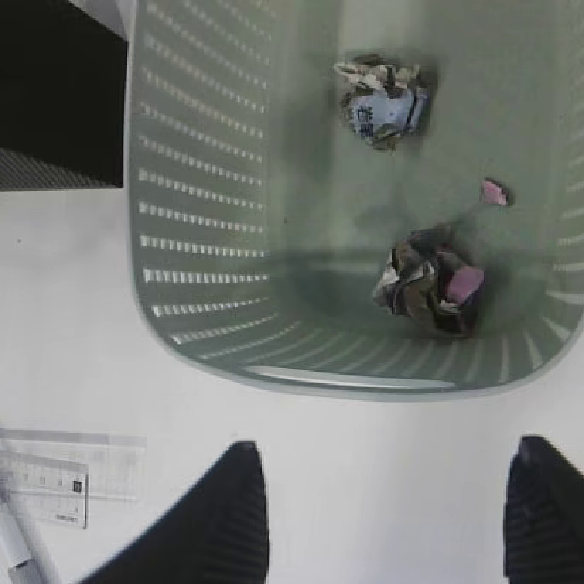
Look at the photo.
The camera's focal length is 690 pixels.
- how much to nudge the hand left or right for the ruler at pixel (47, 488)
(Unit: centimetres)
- Roughly 15.8 centimetres left.
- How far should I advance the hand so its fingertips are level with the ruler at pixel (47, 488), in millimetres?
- I'd say 178 millimetres.
